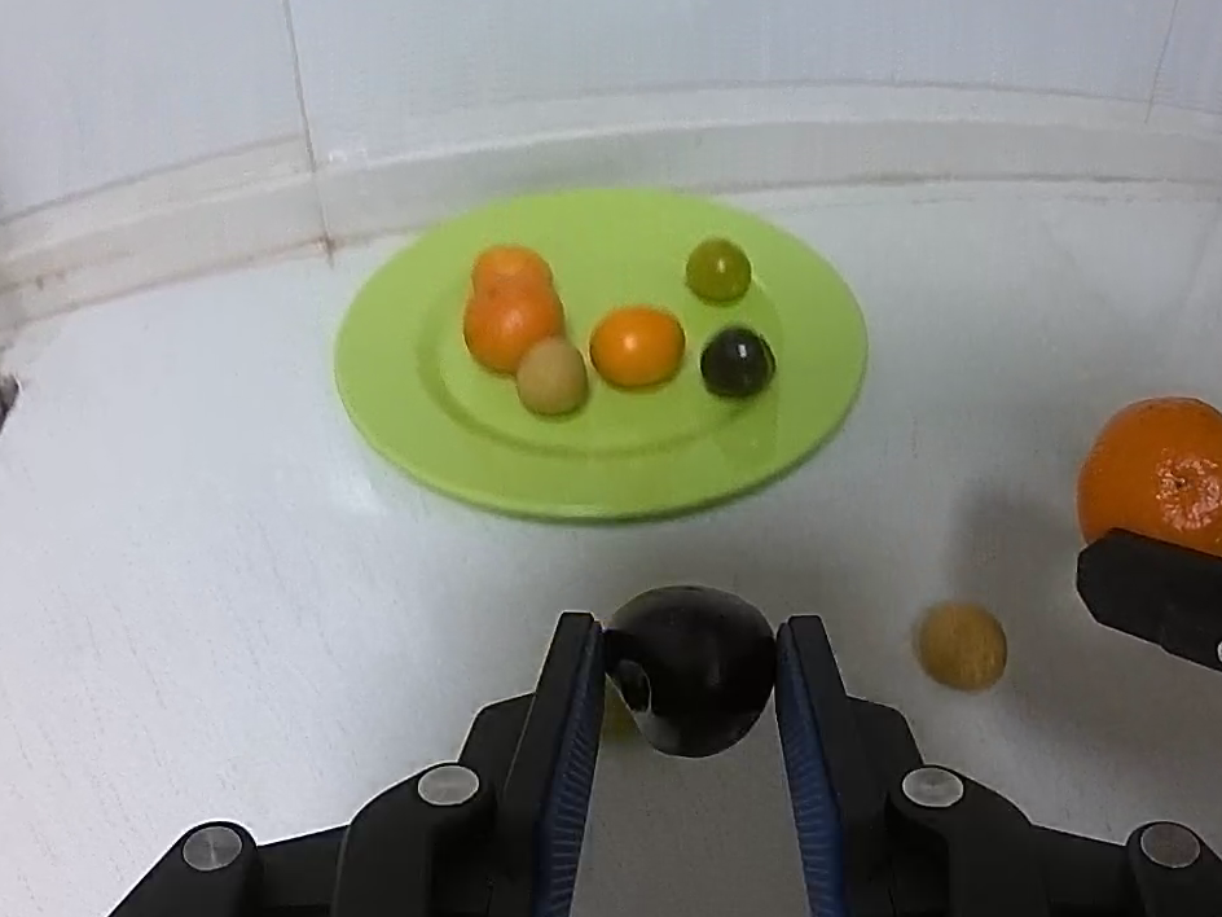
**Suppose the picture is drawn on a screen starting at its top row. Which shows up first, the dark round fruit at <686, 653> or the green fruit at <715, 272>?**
The green fruit

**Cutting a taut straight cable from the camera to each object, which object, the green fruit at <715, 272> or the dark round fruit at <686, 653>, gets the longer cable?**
The green fruit

